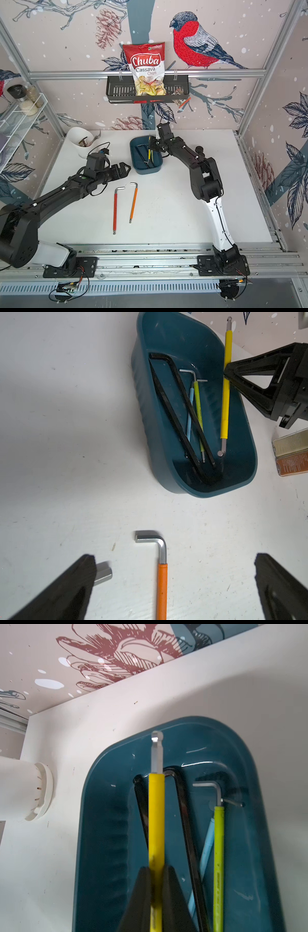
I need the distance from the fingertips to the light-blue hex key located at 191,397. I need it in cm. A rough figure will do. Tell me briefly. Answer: approx 27 cm
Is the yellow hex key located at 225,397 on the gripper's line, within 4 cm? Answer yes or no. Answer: no
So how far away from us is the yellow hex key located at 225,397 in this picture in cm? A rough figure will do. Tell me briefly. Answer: About 23 cm from the camera.
